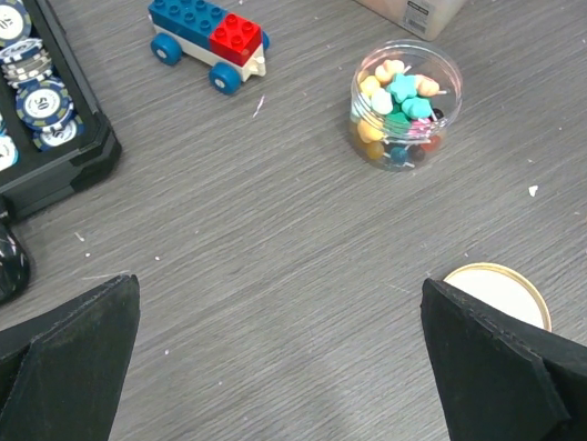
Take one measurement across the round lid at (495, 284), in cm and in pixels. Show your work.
Physical span ≈ 6.9 cm
Edge pixels: (461, 267), (548, 312)
Apparent span = √((548 − 461)² + (312 − 267)²) = 98 px
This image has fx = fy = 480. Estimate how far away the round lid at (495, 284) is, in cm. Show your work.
Depth = focal length × physical span ÷ apparent span = 480 × 6.9 ÷ 98 = 33.8 cm
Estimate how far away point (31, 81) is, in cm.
37.8
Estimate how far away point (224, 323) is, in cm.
35.7
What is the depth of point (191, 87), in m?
0.432
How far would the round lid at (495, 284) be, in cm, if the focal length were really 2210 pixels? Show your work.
Depth = focal length × physical span ÷ apparent span = 2210 × 6.9 ÷ 98 = 155.6 cm
